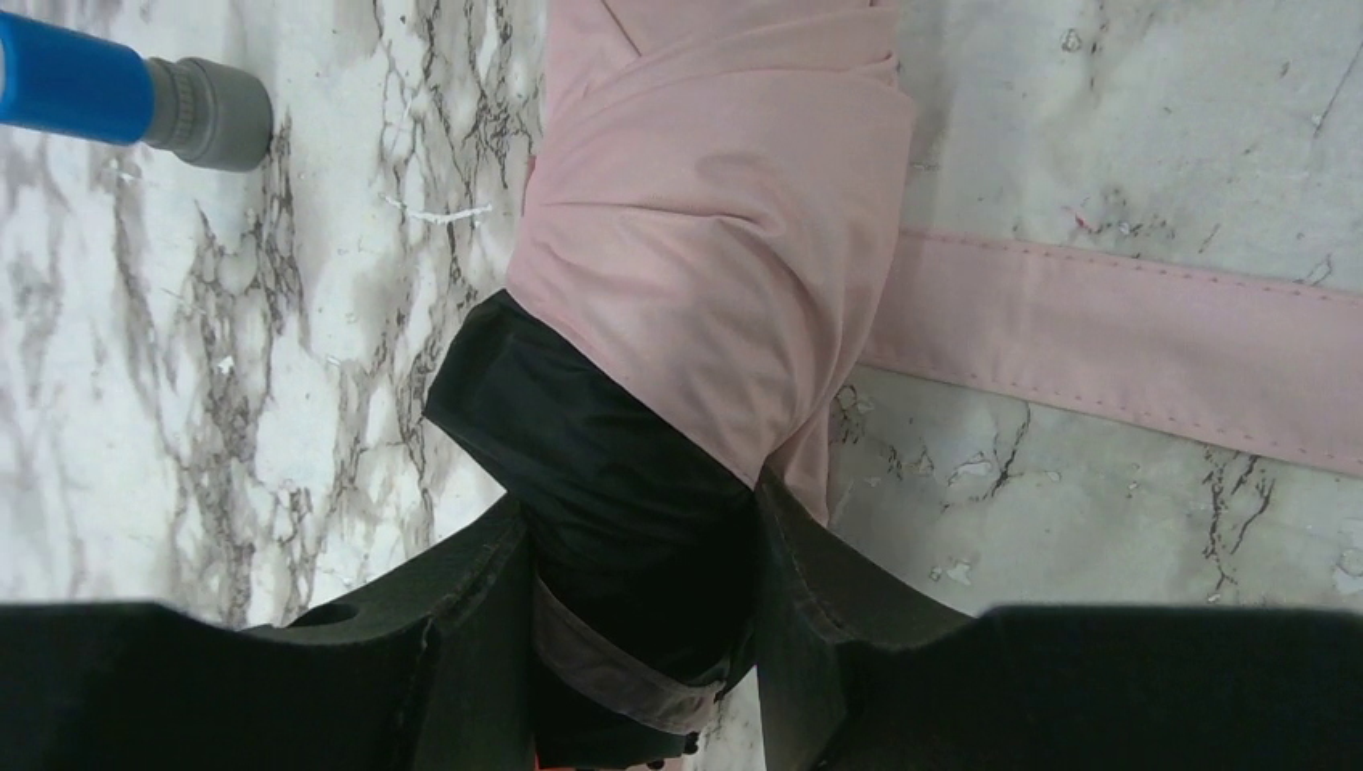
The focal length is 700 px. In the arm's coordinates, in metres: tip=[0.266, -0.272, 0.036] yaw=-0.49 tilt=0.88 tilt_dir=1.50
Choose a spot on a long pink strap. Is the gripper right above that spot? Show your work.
Long pink strap: at (1199, 354)
Where the gripper would land: (701, 461)
Gap right in the picture ~ 0.099 m
Gap up in the picture ~ 0.028 m
Picture right, in the arm's axes = (cos(yaw), sin(yaw)) = (cos(-0.49), sin(-0.49)) = (0.882, -0.471)
Picture up, in the arm's axes = (-sin(yaw), cos(yaw)) = (0.471, 0.882)
Move = gap right * picture right + gap up * picture up = 0.099 * (0.882, -0.471) + 0.028 * (0.471, 0.882) = (0.101, -0.022) m
Target = tip + move = (0.266, -0.272) + (0.101, -0.022) = (0.367, -0.294) m
Distance to move = sqrt(0.101**2 + (-0.022)**2) = 0.103 m
Lined up (within 0.02 m)? 0.103 >= 0.02, so no
